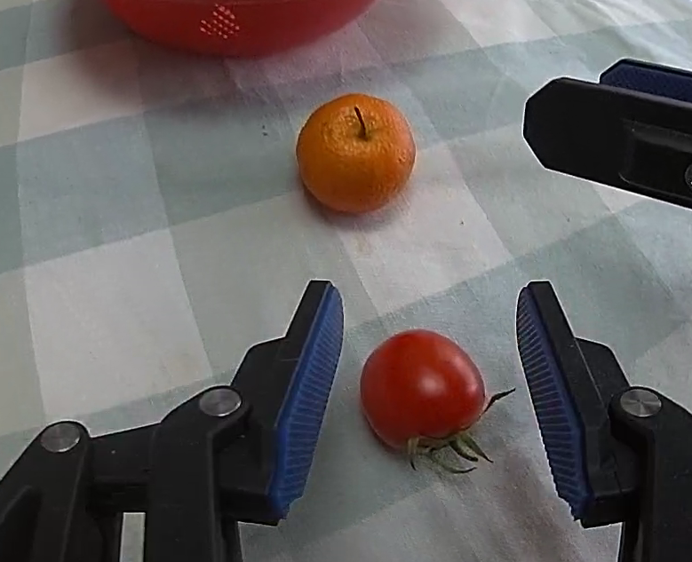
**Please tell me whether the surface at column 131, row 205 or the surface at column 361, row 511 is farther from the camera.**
The surface at column 131, row 205.

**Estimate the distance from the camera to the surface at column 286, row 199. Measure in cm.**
18.6 cm.

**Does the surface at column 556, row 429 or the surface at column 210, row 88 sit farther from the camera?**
The surface at column 210, row 88.

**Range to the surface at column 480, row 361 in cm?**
16.4 cm.

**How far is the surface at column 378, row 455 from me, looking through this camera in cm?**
14.8 cm.

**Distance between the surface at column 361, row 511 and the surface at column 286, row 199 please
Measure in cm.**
10.4 cm.

